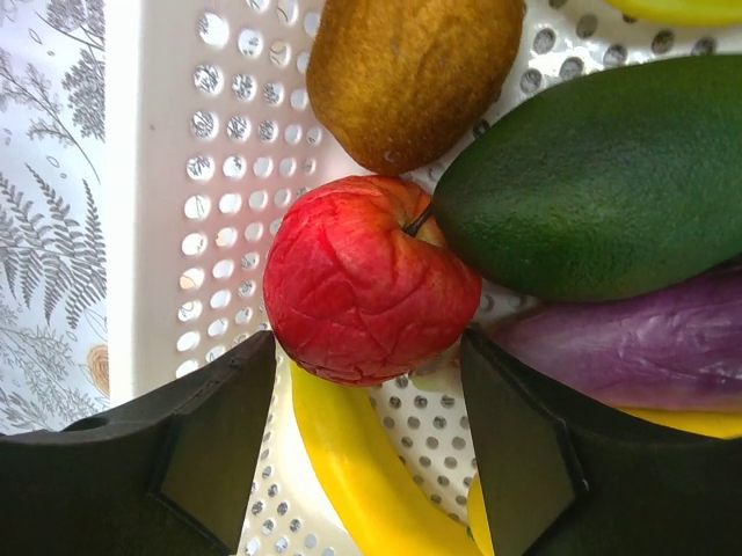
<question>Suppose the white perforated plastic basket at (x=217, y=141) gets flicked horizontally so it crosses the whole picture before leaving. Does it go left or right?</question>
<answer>Right.</answer>
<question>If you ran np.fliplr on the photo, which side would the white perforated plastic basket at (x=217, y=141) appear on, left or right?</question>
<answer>Right.</answer>
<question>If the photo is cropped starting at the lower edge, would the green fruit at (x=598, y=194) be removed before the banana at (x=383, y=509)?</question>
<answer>No.</answer>
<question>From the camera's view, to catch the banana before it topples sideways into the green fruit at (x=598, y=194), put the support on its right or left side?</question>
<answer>Right.</answer>
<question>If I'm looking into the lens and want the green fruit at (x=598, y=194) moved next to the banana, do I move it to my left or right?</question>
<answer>Right.</answer>
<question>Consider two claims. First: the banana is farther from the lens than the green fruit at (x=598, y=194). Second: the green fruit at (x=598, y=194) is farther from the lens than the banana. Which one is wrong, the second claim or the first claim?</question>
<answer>The second claim.</answer>
